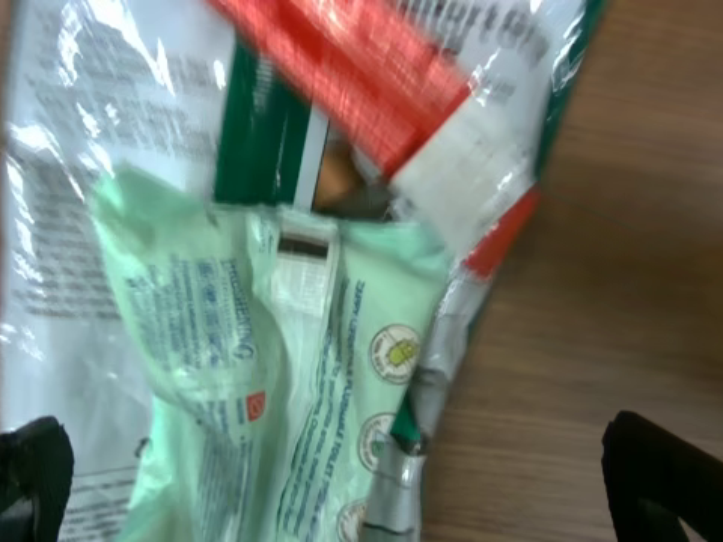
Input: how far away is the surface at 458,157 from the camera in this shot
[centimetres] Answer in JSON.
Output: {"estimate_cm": 10.5}
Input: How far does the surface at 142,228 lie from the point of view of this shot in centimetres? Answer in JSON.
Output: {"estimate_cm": 9.7}
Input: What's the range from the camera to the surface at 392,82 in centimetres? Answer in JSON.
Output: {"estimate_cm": 10.3}
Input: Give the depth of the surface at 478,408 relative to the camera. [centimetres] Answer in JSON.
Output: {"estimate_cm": 15.1}
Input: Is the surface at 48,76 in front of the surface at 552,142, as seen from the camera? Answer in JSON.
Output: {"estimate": true}
